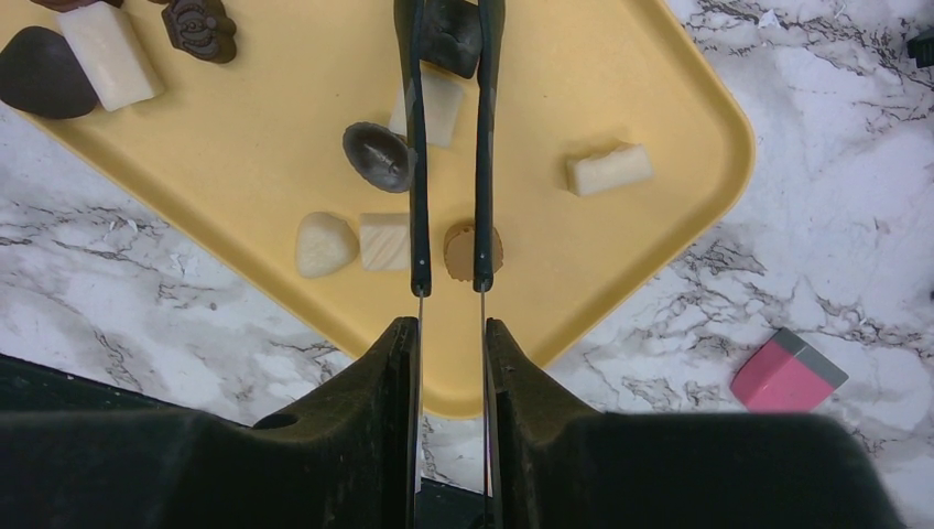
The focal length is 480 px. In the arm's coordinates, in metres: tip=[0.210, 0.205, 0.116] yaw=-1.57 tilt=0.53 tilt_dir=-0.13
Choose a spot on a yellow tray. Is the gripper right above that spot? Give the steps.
Yellow tray: at (221, 151)
Going straight down, the gripper lands at: (446, 247)
Offset right in the picture ≈ -0.102 m
Offset up in the picture ≈ 0.046 m
Picture right, in the arm's axes = (cos(yaw), sin(yaw)) = (cos(-1.57), sin(-1.57)) = (0.001, -1.000)
Picture up, in the arm's axes = (-sin(yaw), cos(yaw)) = (1.000, 0.001)
Move = offset right * picture right + offset up * picture up = -0.102 * (0.001, -1.000) + 0.046 * (1.000, 0.001) = (0.046, 0.102) m
Goal = tip + move = (0.210, 0.205) + (0.046, 0.102) = (0.256, 0.307) m
Length of the move = sqrt(0.046^2 + 0.102^2) = 0.112 m
Lined up (within 0.02 m)? 0.112 >= 0.02, so no
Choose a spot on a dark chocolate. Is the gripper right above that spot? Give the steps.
Dark chocolate: at (46, 88)
Going straight down, the gripper lands at: (446, 247)
Offset right in the picture ≈ -0.156 m
Offset up in the picture ≈ 0.074 m
Picture right, in the arm's axes = (cos(yaw), sin(yaw)) = (cos(-1.57), sin(-1.57)) = (0.001, -1.000)
Picture up, in the arm's axes = (-sin(yaw), cos(yaw)) = (1.000, 0.001)
Move = offset right * picture right + offset up * picture up = -0.156 * (0.001, -1.000) + 0.074 * (1.000, 0.001) = (0.074, 0.156) m
Goal = tip + move = (0.210, 0.205) + (0.074, 0.156) = (0.284, 0.361) m
Length of the move = sqrt(0.074^2 + 0.156^2) = 0.173 m
Lined up (within 0.02 m)? 0.173 >= 0.02, so no
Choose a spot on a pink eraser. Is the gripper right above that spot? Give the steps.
Pink eraser: at (789, 377)
Going straight down, the gripper lands at: (446, 247)
Offset right in the picture ≈ 0.194 m
Offset up in the picture ≈ -0.085 m
Picture right, in the arm's axes = (cos(yaw), sin(yaw)) = (cos(-1.57), sin(-1.57)) = (0.001, -1.000)
Picture up, in the arm's axes = (-sin(yaw), cos(yaw)) = (1.000, 0.001)
Move = offset right * picture right + offset up * picture up = 0.194 * (0.001, -1.000) + (-0.085) * (1.000, 0.001) = (-0.085, -0.194) m
Goal = tip + move = (0.210, 0.205) + (-0.085, -0.194) = (0.125, 0.011) m
Length of the move = sqrt((-0.085)^2 + (-0.194)^2) = 0.212 m
Lined up (within 0.02 m)? 0.212 >= 0.02, so no
